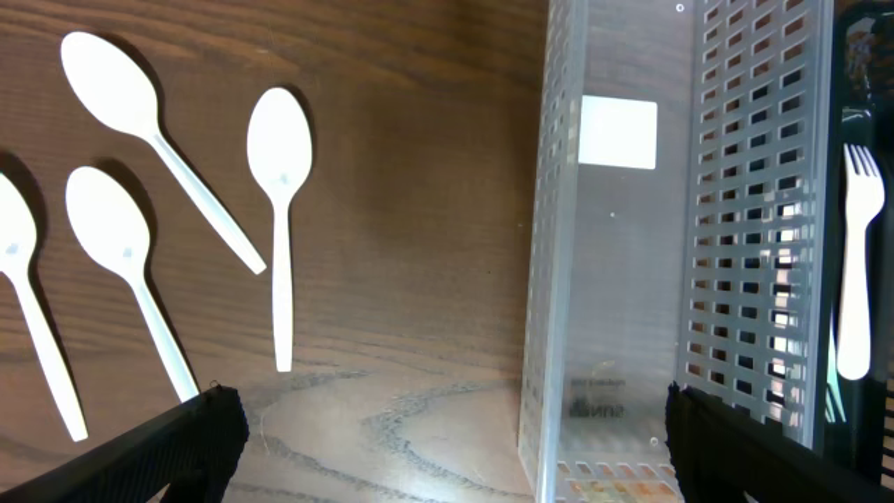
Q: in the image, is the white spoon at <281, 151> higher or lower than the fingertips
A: higher
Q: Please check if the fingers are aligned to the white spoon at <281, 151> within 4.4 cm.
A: no
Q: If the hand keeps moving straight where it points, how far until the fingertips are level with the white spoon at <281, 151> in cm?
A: 20.5 cm
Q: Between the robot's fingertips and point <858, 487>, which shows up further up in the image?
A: the robot's fingertips
